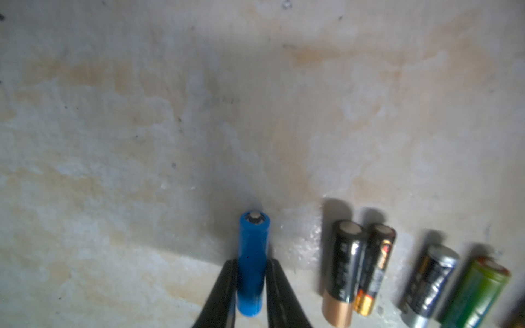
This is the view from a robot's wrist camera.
fingertips → the blue battery seen at column 253, row 255 (meters) = 0.020
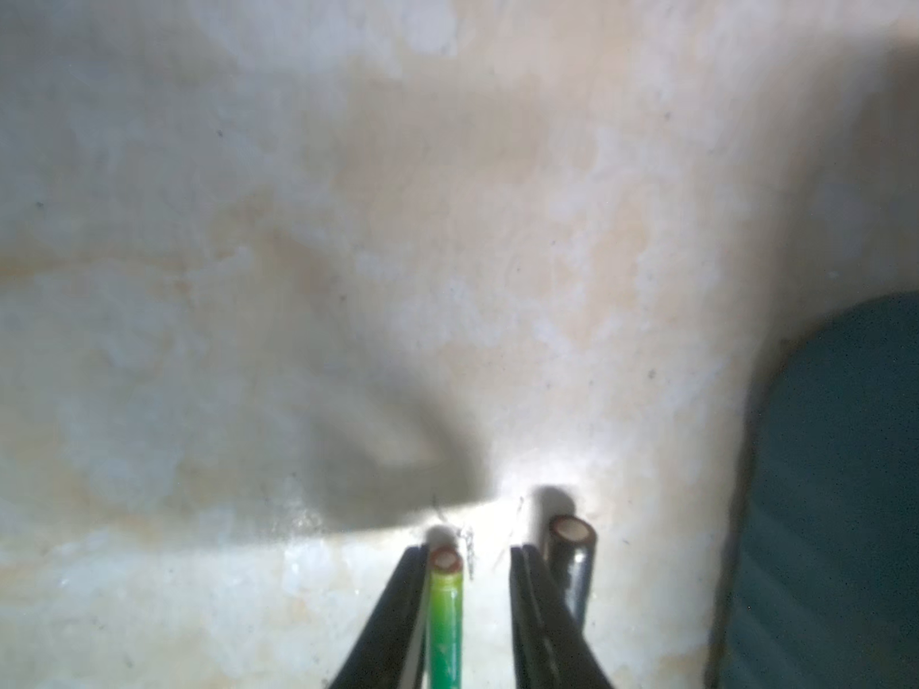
fingertips → the green battery seen at column 447, row 608 (meters) = 0.019
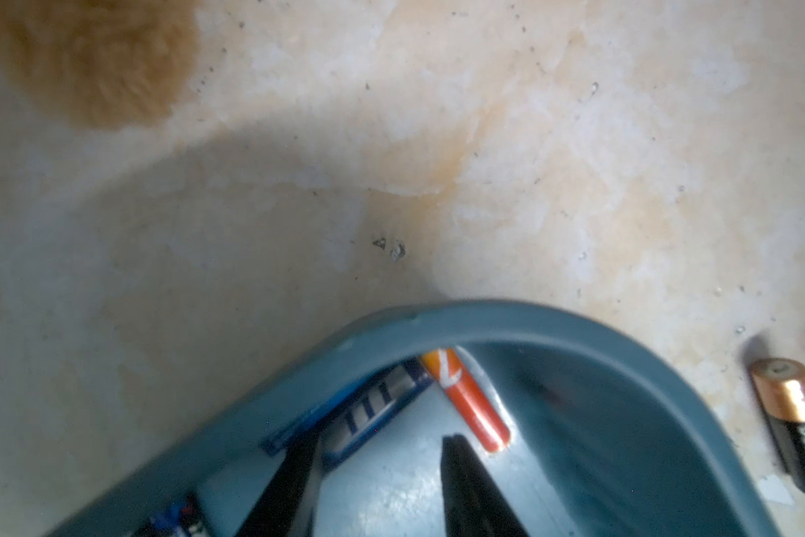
fingertips → the orange battery seen at column 467, row 403 (meters) = 0.029
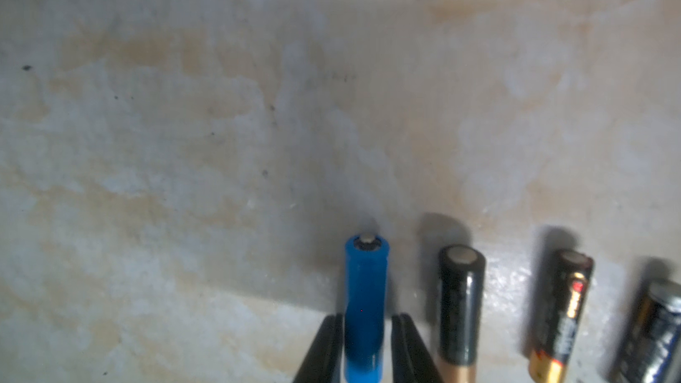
fingertips → the blue battery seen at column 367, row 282 (meters) = 0.021
